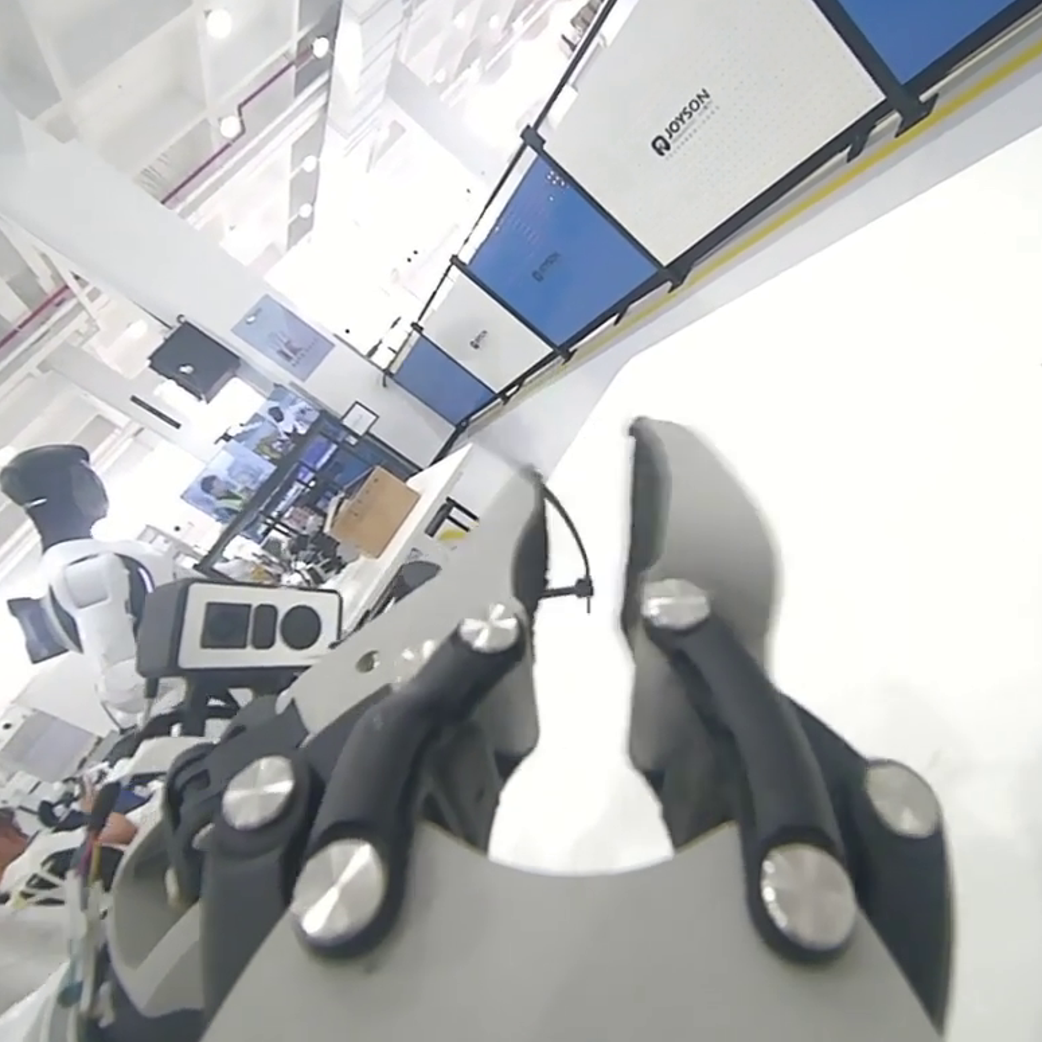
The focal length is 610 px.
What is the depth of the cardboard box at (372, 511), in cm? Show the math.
Physical size ≈ 22.8 cm
Edge pixels: (350, 545), (395, 477)
Size in the image = sqrt((395 - 350)^2 + (545 - 477)^2) = 82 px
Depth = focal length * physical size / size in the image = 610 * 22.8 / 82 = 169.6 cm
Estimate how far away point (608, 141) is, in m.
2.732
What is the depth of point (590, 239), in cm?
324.0
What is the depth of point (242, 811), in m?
0.066
